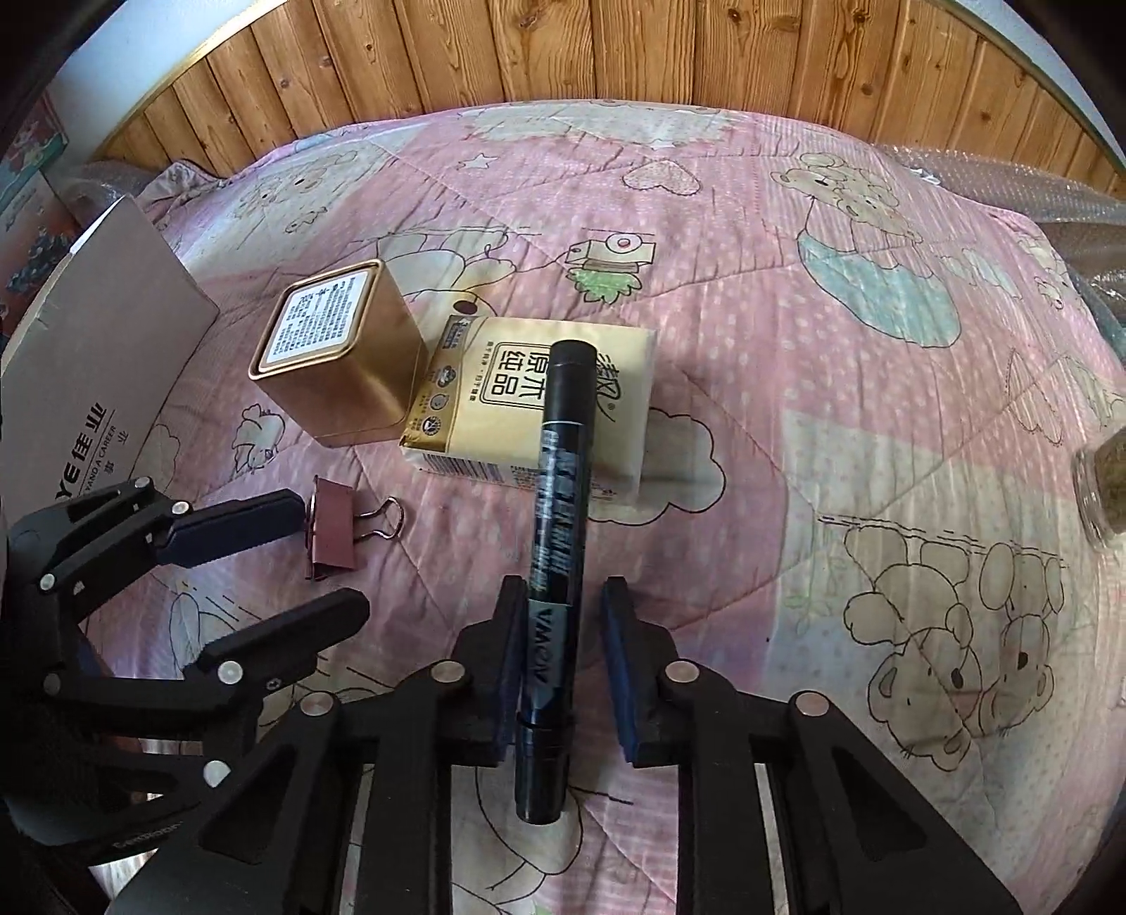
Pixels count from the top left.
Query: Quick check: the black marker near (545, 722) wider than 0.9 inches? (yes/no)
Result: no
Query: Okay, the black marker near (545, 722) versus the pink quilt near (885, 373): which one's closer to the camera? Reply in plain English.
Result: Between the black marker near (545, 722) and the pink quilt near (885, 373), the one more in the foreground is the black marker.
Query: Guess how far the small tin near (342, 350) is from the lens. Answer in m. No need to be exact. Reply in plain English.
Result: The camera sees the small tin near (342, 350) at a depth of 0.11 meters.
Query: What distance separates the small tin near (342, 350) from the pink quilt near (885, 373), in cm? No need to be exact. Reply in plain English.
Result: The estimated distance from the pink quilt near (885, 373) to the small tin near (342, 350) is 21 centimeters.
